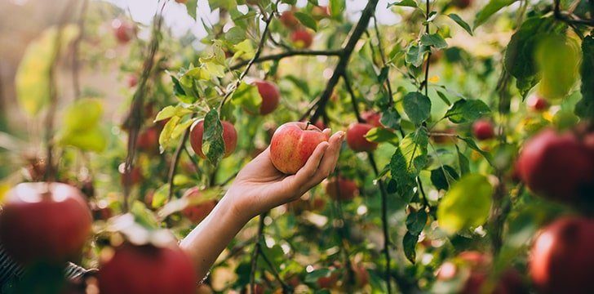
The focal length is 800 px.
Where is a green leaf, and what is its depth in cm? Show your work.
Location: (39, 69)
Edges: (22, 109), (56, 28)
Apparent size = sqrt((56 - 22)**2 + (109 - 28)**2) = 88 px
Physical size ~ 7.0 cm
Depth = focal length * physical size / apparent size = 800 * 7.0 / 88 = 63.6 cm
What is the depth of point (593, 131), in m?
0.611
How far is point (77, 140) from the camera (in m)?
0.640
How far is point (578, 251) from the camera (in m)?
0.580
